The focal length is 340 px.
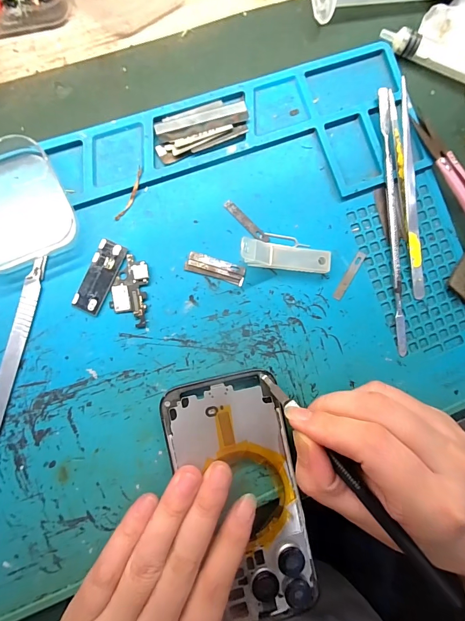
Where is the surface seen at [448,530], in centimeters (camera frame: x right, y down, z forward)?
(9.6, 9.7, 14.6)

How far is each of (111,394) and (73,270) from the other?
0.250ft

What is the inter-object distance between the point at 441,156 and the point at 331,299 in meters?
0.12

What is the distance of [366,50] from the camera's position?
0.737ft

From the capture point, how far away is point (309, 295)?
21.8 centimetres

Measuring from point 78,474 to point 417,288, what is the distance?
242 mm

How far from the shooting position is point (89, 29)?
0.21 metres

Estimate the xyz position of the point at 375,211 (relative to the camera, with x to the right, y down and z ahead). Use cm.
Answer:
(9.5, -6.6, 22.6)

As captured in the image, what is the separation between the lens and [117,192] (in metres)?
0.20

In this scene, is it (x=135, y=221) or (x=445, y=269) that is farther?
(x=445, y=269)

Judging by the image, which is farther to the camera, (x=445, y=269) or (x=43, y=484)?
(x=445, y=269)

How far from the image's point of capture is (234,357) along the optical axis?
0.21 m

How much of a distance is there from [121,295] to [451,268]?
21.7 centimetres

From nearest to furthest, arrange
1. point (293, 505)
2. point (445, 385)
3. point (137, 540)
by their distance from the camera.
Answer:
point (137, 540) < point (293, 505) < point (445, 385)

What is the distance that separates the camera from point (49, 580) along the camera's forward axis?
0.622 ft

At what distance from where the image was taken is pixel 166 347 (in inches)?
8.12

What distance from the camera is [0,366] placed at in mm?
193

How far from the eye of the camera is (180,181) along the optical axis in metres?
0.21

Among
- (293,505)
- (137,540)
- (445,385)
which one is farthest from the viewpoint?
(445,385)

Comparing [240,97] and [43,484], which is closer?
[43,484]

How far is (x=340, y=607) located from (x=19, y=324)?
396 mm

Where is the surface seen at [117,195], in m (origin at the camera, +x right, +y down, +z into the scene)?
(-0.069, -0.068, 0.206)

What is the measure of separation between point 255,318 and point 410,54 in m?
0.20
